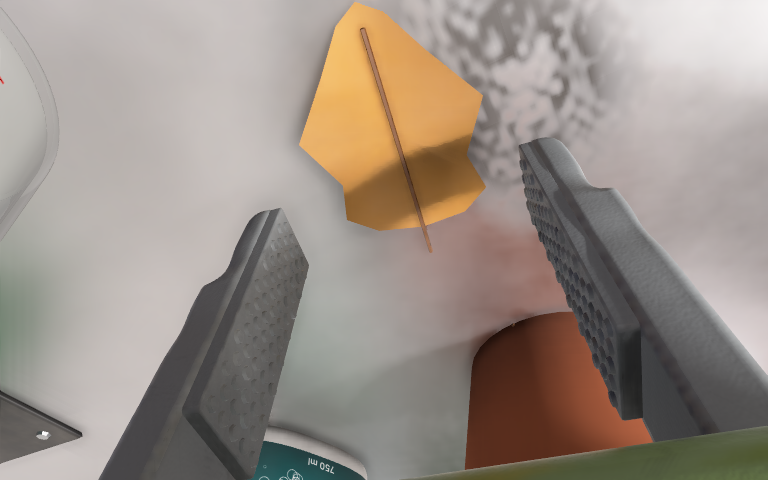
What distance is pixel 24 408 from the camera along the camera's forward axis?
0.267 m

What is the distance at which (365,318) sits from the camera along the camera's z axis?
0.225m

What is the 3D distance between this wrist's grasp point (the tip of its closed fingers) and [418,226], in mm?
43

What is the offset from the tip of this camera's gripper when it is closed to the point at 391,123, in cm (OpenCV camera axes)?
(-0.4, -2.5, 1.1)

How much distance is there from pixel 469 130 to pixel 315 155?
49 millimetres

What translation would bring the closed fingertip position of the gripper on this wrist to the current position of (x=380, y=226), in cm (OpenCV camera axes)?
(-0.8, 0.7, 3.9)

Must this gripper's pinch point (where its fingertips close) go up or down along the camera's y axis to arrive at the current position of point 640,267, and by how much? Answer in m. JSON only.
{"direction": "down", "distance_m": 0.017}

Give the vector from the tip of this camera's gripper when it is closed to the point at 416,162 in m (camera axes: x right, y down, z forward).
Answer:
(0.005, -0.014, 0.022)

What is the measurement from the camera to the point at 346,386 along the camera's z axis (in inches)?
10.38

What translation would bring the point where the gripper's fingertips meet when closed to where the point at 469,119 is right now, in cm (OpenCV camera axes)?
(2.0, -2.4, 0.3)

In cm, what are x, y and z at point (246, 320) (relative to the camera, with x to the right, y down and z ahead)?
(-3.0, 1.7, 10.5)

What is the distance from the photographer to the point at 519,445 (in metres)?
0.179

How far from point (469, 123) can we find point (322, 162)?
0.048 metres

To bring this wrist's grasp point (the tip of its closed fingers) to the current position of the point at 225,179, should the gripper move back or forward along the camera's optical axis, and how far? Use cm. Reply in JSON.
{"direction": "forward", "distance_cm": 2.7}

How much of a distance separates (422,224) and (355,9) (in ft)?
0.261

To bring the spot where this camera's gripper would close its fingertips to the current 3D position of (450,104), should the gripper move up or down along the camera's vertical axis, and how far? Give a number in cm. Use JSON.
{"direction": "up", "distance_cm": 2.9}

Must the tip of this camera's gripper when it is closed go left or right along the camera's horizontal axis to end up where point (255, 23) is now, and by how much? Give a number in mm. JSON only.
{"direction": "left", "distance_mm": 42}

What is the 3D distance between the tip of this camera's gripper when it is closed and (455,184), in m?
0.033

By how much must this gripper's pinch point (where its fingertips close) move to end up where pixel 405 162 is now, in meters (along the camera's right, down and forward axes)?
(0.001, -0.014, 0.021)

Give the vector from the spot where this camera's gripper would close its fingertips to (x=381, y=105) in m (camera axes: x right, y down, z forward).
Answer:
(-0.007, -0.030, 0.008)
